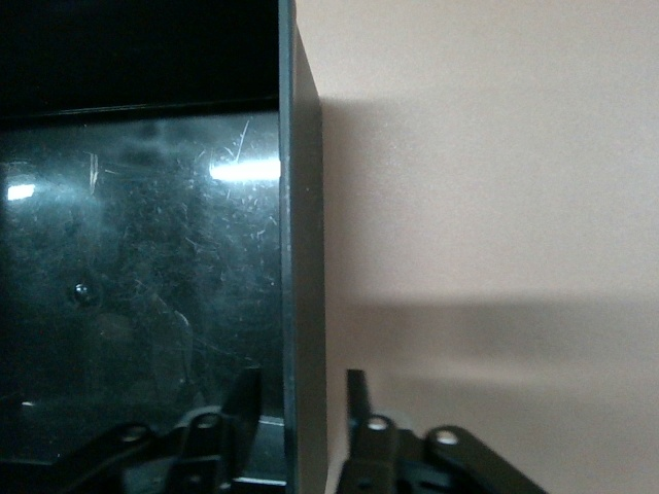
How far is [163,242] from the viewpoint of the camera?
0.777 feet

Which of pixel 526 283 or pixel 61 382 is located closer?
pixel 526 283

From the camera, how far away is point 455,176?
21.2 cm

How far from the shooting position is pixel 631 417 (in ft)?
0.657

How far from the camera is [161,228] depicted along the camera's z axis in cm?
23.7

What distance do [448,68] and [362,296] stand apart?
13.2 cm

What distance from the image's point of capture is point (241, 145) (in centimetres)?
22.7

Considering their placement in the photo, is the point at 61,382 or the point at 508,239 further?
the point at 61,382

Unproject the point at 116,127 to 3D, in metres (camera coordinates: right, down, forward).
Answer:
(-0.130, -0.074, 0.240)

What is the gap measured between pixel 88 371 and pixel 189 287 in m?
0.088

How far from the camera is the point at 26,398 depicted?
25.5 cm

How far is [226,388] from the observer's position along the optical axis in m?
0.233

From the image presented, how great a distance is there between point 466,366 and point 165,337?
175 millimetres

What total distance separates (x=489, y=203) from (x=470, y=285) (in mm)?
45

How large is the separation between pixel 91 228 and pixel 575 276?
0.278 metres

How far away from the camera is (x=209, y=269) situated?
0.232 m

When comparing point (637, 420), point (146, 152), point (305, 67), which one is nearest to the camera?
point (305, 67)

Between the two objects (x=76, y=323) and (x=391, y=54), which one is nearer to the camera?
(x=391, y=54)

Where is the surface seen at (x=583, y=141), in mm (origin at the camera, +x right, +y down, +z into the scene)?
(128, -55, 202)

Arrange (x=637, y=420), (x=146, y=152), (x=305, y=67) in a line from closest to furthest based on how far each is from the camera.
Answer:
(x=305, y=67), (x=637, y=420), (x=146, y=152)

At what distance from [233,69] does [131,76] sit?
5.3cm

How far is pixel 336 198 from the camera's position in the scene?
8.76 inches

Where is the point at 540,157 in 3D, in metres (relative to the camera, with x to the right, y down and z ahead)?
(0.108, -0.047, 0.205)
